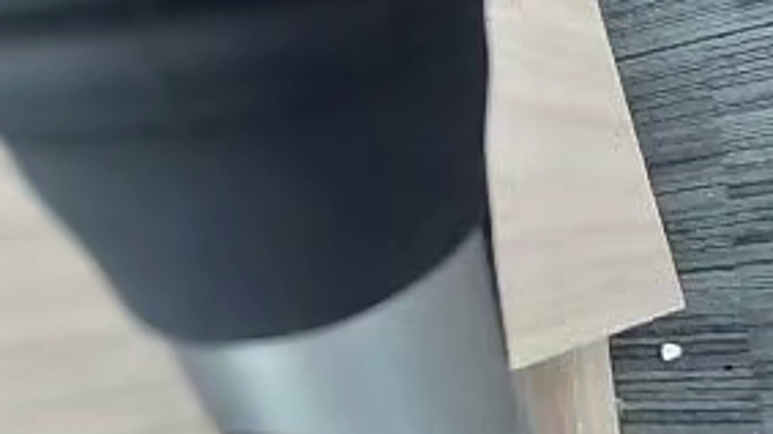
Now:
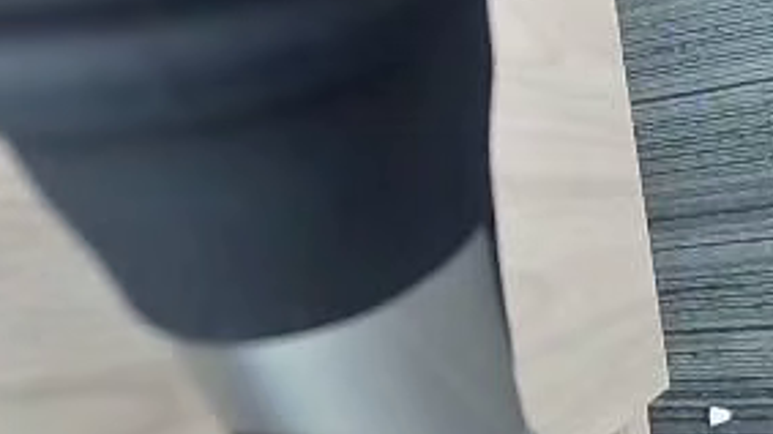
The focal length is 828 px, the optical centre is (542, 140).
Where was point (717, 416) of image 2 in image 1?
[669, 352]
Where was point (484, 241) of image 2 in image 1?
on the gripper
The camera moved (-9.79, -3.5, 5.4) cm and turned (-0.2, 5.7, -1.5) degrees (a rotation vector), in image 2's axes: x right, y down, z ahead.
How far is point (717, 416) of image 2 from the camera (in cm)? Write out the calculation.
Match in image 1: (669, 352)
Lens distortion: small
Without the rotation = (669, 352) rotated by (0.2, -5.7, 1.5) degrees = (580, 349)
Parallax in x = 580 - 717 = -137 px
Pixels from centre = 580 - 542 = 38 px
Depth = (focal length × move right - pixels from centre × move ahead) / parallax = (828 × (-9.79) - 38 × 5.4) / (-137) = (-8106.12 - 205.2) / (-137) = -8311.32 / (-137) = 60.7 cm
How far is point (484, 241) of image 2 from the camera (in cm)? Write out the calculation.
Match in image 1: it moves with the camera, so can't triangulate
Depth ≈ 6.8 cm
